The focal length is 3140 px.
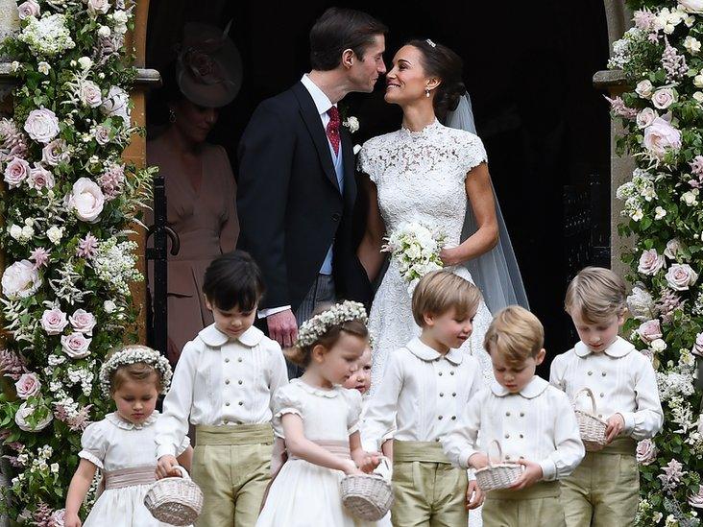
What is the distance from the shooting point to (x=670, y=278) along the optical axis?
13499mm

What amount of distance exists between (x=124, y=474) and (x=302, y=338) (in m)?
1.18

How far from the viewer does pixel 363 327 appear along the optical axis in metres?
10.6

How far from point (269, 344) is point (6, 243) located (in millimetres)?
2666

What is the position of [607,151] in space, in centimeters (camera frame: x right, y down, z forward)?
(156, -68, 1909)

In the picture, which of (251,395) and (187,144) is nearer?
(251,395)

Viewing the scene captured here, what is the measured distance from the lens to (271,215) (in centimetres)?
1266

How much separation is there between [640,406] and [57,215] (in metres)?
3.41

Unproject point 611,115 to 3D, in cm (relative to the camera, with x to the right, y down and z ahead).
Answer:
(116, -66, 1400)

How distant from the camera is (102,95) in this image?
1360cm

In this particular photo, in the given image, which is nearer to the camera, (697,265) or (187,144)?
(697,265)

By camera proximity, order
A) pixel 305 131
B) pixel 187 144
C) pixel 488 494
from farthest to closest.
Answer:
1. pixel 187 144
2. pixel 305 131
3. pixel 488 494

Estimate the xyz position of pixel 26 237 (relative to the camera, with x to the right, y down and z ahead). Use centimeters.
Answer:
(-139, -11, 1341)

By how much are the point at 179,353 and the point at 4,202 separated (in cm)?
305

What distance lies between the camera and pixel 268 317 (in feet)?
40.8

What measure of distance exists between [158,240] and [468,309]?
3945 millimetres

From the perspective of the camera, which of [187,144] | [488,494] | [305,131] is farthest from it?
[187,144]

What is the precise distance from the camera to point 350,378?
10.8m

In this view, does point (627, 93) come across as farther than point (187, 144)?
No

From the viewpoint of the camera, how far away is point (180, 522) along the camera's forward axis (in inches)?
397

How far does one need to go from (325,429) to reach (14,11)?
391 cm

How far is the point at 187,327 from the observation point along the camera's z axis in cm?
1679

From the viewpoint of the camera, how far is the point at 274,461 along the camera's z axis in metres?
10.6
